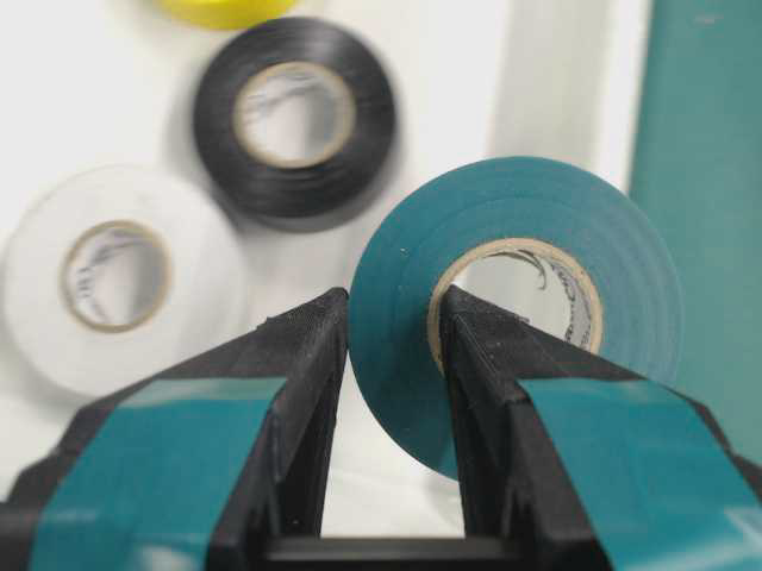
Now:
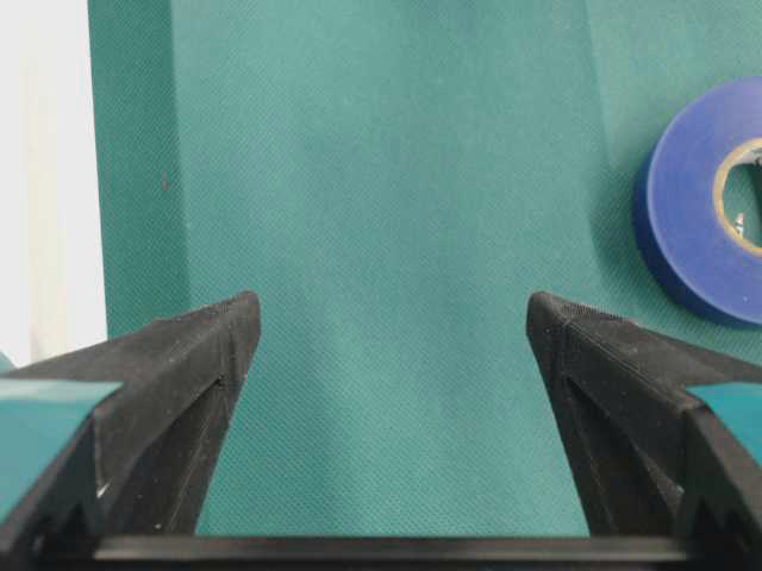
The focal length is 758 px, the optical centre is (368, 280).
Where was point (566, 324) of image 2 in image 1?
on the gripper
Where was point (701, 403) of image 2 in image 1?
on the gripper
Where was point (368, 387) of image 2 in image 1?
out of view
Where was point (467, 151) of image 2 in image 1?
out of view
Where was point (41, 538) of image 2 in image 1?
on the gripper
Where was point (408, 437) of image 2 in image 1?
out of view
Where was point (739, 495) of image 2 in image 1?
on the gripper
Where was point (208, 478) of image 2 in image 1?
on the gripper
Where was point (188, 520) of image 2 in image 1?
on the gripper
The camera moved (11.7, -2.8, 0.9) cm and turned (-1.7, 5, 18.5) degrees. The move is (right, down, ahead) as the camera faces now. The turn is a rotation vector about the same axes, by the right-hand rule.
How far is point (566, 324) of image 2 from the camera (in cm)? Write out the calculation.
In image 1: it moves with the camera, so can't triangulate
Depth ~ 13.6 cm
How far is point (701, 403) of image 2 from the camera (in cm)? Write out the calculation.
In image 1: it moves with the camera, so can't triangulate
Depth ~ 9.5 cm
